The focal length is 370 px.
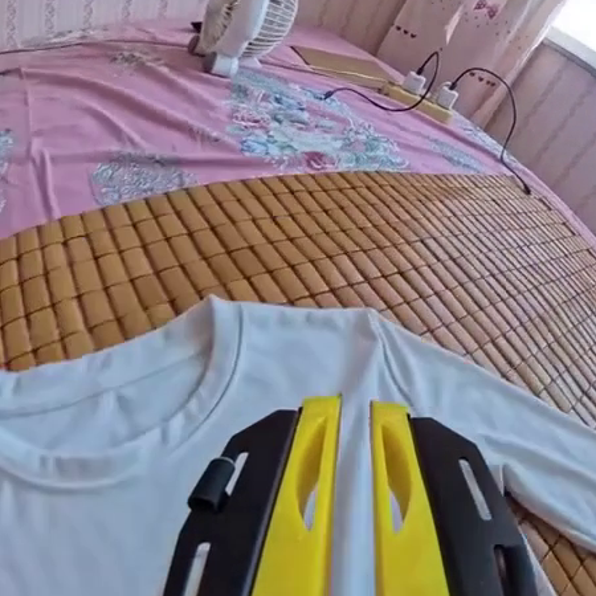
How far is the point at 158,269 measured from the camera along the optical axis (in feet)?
1.104

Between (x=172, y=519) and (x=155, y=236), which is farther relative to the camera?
(x=155, y=236)

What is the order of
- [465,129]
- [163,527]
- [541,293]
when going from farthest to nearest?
[465,129], [541,293], [163,527]

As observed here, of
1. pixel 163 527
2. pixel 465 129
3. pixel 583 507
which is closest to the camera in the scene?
pixel 163 527

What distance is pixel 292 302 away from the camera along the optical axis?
0.340 meters

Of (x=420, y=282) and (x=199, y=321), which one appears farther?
(x=420, y=282)

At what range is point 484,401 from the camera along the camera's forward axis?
12.16 inches

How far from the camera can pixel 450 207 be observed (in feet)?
1.800

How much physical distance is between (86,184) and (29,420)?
291 mm

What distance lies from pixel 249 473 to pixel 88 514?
181 mm

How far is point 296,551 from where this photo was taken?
63mm

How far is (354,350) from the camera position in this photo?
0.310 m

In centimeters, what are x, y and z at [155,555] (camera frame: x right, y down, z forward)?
(-9.3, 14.5, 18.1)

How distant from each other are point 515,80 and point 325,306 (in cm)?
146.5

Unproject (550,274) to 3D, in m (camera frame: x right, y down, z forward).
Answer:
(0.392, -0.057, 0.510)

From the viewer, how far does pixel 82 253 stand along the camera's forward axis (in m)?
0.333

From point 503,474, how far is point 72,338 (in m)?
0.376

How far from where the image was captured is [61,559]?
0.546ft

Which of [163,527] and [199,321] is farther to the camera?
[199,321]

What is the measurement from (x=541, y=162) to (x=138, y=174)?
1.415 m

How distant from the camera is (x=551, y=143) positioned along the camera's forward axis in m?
1.182

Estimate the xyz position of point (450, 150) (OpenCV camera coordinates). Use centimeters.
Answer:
(30.7, -32.9, 73.9)

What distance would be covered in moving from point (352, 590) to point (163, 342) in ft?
0.729
